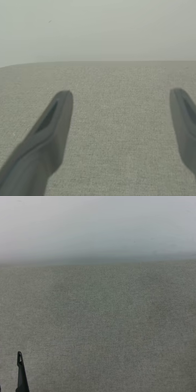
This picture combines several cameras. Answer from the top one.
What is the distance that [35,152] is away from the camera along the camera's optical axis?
8.2cm

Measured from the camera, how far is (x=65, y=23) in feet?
2.33

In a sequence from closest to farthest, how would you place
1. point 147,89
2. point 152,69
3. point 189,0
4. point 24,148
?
point 24,148 → point 147,89 → point 152,69 → point 189,0

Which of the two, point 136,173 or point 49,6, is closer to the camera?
point 136,173

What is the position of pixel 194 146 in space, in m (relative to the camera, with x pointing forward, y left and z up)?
(0.074, -0.030, -0.015)

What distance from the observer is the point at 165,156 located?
27.0cm

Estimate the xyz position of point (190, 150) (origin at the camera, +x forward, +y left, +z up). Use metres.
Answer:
(0.076, -0.029, -0.017)

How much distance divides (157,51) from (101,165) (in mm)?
486

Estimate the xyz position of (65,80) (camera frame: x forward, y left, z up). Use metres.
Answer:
(0.462, 0.058, 0.034)

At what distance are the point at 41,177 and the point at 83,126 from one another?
24.9 cm

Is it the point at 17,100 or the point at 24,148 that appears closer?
the point at 24,148

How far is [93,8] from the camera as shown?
665 mm

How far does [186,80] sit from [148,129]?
5.82 inches

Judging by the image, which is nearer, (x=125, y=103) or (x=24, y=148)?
(x=24, y=148)

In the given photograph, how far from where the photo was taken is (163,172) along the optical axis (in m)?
0.25

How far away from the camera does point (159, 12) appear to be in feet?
2.04

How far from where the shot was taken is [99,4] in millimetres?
653

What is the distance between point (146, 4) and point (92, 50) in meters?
0.21

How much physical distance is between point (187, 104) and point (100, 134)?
0.751 ft

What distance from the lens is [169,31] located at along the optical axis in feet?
2.10

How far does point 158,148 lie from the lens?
280mm

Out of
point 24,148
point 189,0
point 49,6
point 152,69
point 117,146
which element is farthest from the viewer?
point 49,6

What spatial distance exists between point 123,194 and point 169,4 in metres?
0.52
